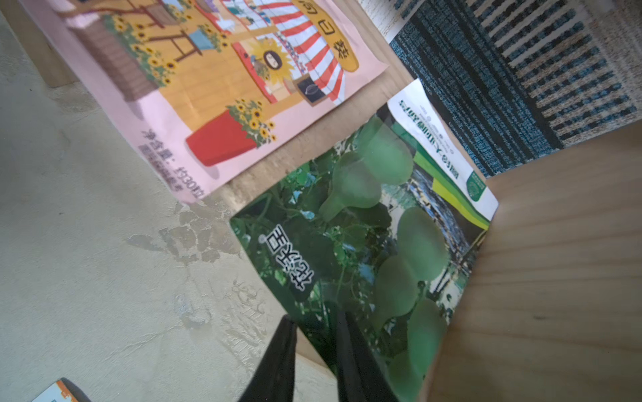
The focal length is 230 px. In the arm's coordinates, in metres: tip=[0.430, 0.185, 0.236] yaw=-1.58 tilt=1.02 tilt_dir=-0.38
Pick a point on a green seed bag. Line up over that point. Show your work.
Green seed bag: pixel (365, 226)
Spot straight below the gripper: (318, 328)
Gap right in the image: about 0.027 m
Gap up in the image: about 0.046 m
Image right, in the arm's axes = (cos(yaw), sin(yaw)) = (cos(-1.58), sin(-1.58)) = (-0.009, -1.000)
Image up, in the arm's axes = (-sin(yaw), cos(yaw)) = (1.000, -0.009)
Move = gap right * image right + gap up * image up = 0.027 * (-0.009, -1.000) + 0.046 * (1.000, -0.009) = (0.046, -0.027) m
New position = tip + move = (0.430, 0.185) + (0.046, -0.027) = (0.476, 0.158) m
Length of the move = sqrt(0.046^2 + (-0.027)^2) = 0.053 m
Lined up already (within 0.02 m)? 0.053 >= 0.02, so no
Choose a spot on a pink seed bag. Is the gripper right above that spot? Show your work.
Pink seed bag: pixel (243, 87)
Spot straight below the gripper: (318, 328)
Gap right in the image: about -0.047 m
Gap up in the image: about 0.100 m
Image right, in the arm's axes = (cos(yaw), sin(yaw)) = (cos(-1.58), sin(-1.58)) = (-0.009, -1.000)
Image up, in the arm's axes = (-sin(yaw), cos(yaw)) = (1.000, -0.009)
Move = gap right * image right + gap up * image up = -0.047 * (-0.009, -1.000) + 0.100 * (1.000, -0.009) = (0.100, 0.046) m
New position = tip + move = (0.430, 0.185) + (0.100, 0.046) = (0.530, 0.231) m
Length of the move = sqrt(0.100^2 + 0.046^2) = 0.110 m
Lined up (within 0.02 m)? 0.110 >= 0.02, so no
